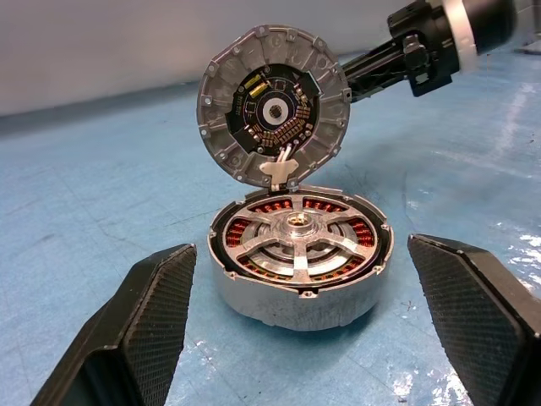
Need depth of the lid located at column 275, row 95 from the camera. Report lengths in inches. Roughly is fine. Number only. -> 8
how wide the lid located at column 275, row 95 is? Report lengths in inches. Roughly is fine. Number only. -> 4
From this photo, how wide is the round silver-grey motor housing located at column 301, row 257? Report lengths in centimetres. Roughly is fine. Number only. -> 9
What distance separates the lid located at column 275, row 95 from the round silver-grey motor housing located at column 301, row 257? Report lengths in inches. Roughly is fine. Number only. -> 4
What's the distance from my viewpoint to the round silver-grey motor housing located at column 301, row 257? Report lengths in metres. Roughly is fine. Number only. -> 0.16
